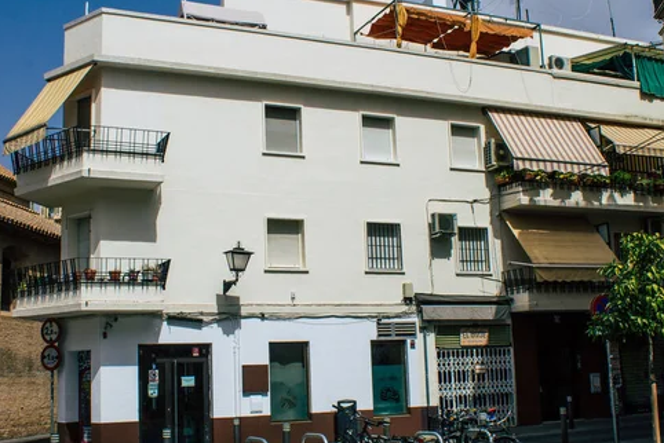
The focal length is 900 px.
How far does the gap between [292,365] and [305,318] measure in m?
1.21

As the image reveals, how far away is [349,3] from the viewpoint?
3024cm

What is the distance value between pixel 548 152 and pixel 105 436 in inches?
562

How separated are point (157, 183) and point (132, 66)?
2926mm

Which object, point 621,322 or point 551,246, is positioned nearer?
point 621,322

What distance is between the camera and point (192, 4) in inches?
963

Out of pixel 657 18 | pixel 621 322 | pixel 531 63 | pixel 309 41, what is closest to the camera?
pixel 621 322

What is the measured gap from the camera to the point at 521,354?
995 inches

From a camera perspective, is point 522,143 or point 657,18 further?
point 522,143

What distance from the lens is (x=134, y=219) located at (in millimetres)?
21316

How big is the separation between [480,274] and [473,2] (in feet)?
41.0

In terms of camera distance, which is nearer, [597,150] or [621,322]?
[621,322]

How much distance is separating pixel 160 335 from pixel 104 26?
7499mm

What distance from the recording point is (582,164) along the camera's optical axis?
2595 centimetres

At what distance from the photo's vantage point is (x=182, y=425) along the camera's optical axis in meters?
21.2

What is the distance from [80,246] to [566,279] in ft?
42.2

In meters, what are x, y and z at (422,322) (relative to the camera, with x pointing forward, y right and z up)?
(24.10, 2.40, -2.69)

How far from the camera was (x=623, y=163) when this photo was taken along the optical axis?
88.6 feet

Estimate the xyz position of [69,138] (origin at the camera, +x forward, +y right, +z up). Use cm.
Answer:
(2102, -615, 195)

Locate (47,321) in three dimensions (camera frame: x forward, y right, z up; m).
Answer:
(21.34, -6.77, -2.38)

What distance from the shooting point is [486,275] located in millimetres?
25321

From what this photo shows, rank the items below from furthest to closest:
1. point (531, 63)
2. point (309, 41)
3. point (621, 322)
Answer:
point (531, 63)
point (309, 41)
point (621, 322)

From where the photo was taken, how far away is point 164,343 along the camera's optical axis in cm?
2107
